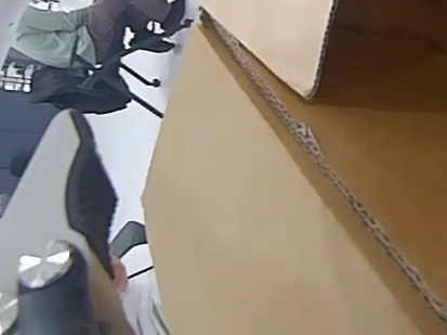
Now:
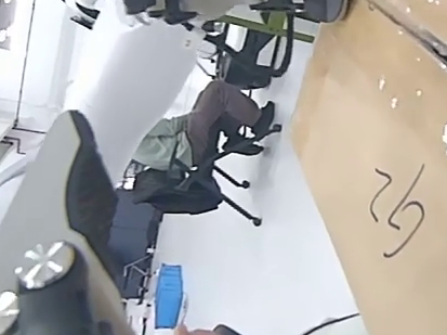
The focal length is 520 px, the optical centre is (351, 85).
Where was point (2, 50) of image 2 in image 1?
out of view
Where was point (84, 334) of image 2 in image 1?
on the gripper
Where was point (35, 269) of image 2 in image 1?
on the gripper
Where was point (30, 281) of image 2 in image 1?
on the gripper
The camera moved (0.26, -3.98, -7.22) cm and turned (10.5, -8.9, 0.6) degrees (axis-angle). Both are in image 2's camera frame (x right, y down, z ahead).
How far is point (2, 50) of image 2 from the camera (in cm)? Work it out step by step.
Same point in image 1: out of view, so can't triangulate
Depth by eye ~ 621.8 cm
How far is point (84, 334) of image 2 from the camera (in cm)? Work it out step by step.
Same point in image 1: it moves with the camera, so can't triangulate
Depth by eye ~ 6.9 cm
